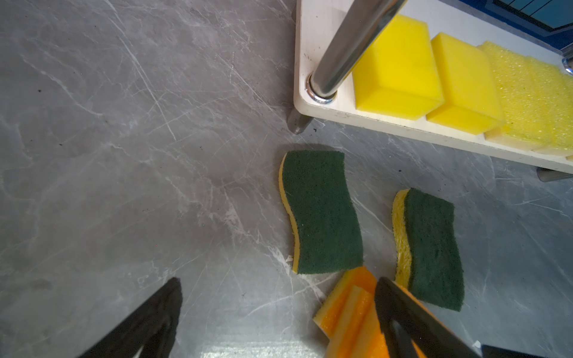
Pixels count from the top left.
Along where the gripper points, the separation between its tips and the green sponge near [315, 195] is 106 mm.
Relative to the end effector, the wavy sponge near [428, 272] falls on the right.
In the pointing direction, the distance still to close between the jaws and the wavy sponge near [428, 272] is 83 mm.
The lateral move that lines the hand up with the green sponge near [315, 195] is 37 mm to the right.
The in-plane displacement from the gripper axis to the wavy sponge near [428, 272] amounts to 160 mm to the right and 93 mm down.
